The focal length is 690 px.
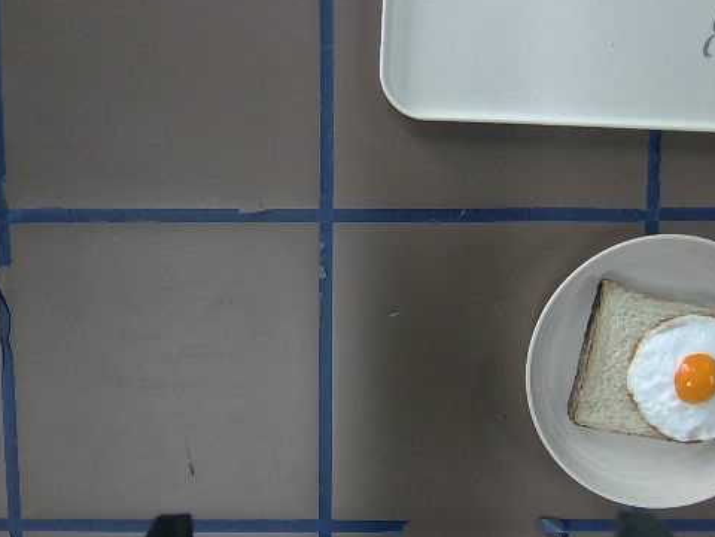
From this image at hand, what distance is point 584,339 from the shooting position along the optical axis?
1.691 ft

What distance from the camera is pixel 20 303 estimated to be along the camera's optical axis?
0.515 metres

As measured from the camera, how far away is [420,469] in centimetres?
52.9

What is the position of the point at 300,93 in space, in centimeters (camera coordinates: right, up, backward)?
(-4.2, 12.8, -50.5)

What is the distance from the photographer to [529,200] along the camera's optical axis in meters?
0.514

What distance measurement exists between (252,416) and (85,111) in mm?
259

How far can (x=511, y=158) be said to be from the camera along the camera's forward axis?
511mm

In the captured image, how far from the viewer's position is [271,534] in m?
0.532

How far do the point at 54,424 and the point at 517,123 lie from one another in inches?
16.30

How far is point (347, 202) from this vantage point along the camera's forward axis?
51.2 cm

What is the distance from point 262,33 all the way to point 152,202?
0.147m

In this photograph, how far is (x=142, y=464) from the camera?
1.728 ft

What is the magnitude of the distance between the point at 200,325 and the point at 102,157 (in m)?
0.144

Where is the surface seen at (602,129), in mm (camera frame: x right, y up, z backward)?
(180, 102, -510)

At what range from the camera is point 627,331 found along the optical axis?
0.504 metres

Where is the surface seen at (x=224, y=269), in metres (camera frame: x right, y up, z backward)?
(-0.100, -0.001, -0.515)

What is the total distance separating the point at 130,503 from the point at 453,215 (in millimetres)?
332

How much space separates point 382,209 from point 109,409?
10.14 inches
